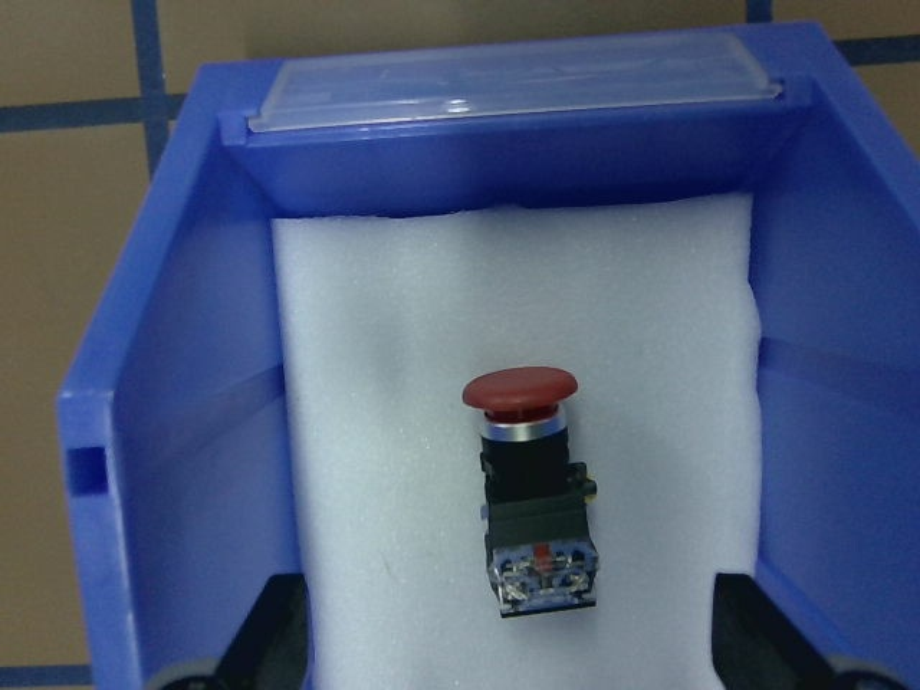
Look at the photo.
Need depth of the blue bin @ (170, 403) from the camera.
approx. 16.3 centimeters
Need depth of the red button from the camera.
approx. 20.8 centimeters
How far to the left or right of where the gripper is pointing is the blue bin?
8.4 centimeters to the left
